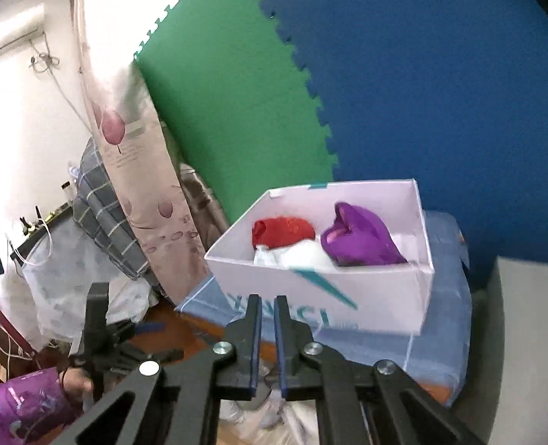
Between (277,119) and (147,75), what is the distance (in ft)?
2.013

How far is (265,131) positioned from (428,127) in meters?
0.436

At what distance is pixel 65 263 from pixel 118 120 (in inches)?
31.14

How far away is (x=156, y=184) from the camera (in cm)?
79.0

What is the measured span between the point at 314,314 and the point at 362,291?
0.088 m

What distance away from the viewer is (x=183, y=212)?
827 millimetres

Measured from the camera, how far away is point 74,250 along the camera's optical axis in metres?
0.897

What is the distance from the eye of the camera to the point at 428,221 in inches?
16.96

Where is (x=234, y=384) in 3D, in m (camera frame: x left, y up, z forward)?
(0.012, -0.051, 0.062)

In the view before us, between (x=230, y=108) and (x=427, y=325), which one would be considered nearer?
(x=427, y=325)

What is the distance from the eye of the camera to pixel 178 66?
63.2 centimetres

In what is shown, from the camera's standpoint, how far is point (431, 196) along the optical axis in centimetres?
46.8

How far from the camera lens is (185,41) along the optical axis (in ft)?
1.786

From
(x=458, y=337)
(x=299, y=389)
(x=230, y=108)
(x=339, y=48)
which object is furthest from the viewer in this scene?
(x=230, y=108)

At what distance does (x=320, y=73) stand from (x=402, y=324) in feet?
1.686

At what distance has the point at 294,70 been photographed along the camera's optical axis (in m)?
0.484

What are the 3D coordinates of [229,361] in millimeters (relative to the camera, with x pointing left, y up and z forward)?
(15, -48, 72)

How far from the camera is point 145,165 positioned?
29.63 inches

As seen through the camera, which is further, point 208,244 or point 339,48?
point 208,244

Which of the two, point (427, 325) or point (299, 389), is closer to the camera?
point (299, 389)

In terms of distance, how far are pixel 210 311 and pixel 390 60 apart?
0.596 m

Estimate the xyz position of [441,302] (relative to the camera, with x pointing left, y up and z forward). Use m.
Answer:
(-0.244, -0.111, 0.266)

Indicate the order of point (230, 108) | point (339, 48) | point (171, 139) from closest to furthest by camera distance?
point (339, 48)
point (230, 108)
point (171, 139)
